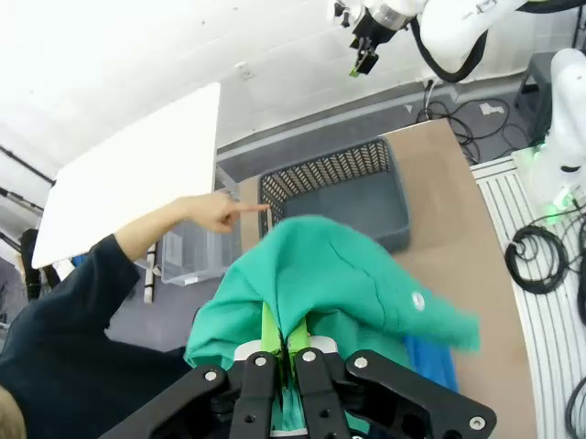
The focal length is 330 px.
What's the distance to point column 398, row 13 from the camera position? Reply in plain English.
From the look of it, point column 398, row 13 is 1.7 feet from the camera.
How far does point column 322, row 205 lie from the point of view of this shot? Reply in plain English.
The estimated depth of point column 322, row 205 from the camera is 2.6 feet.
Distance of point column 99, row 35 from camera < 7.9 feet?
yes
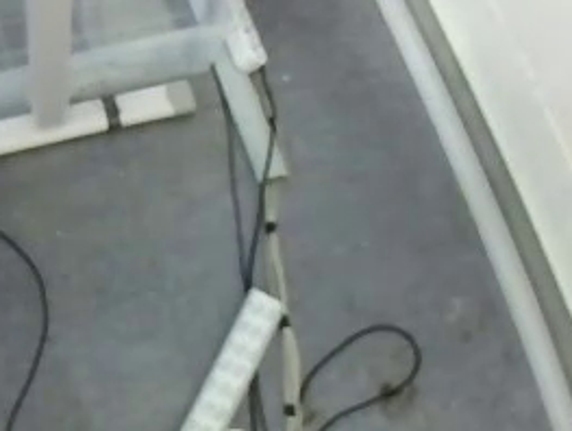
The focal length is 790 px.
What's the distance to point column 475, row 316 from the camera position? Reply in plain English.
From the look of it, point column 475, row 316 is 4.6 feet from the camera.
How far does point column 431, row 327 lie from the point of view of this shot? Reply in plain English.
The estimated depth of point column 431, row 327 from the camera is 4.5 feet.
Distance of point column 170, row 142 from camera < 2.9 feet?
no
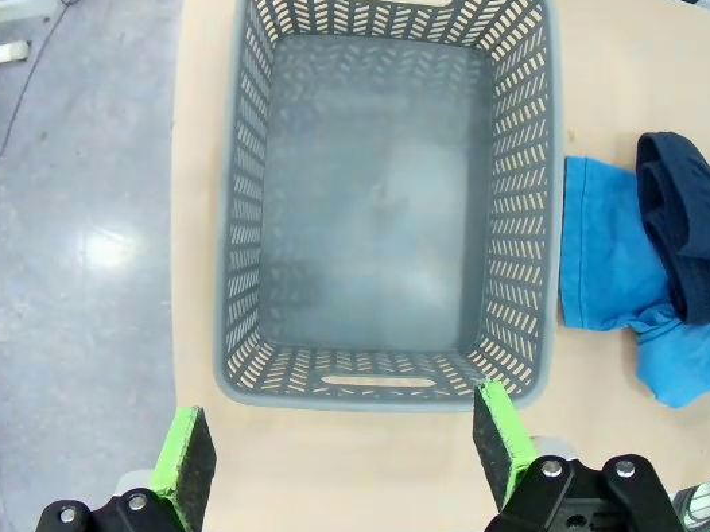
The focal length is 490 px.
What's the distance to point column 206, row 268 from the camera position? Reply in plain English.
From the look of it, point column 206, row 268 is 1.4 feet from the camera.
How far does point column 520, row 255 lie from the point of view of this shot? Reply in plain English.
The estimated depth of point column 520, row 255 from the camera is 1.1 feet.
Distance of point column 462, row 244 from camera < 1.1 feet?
no
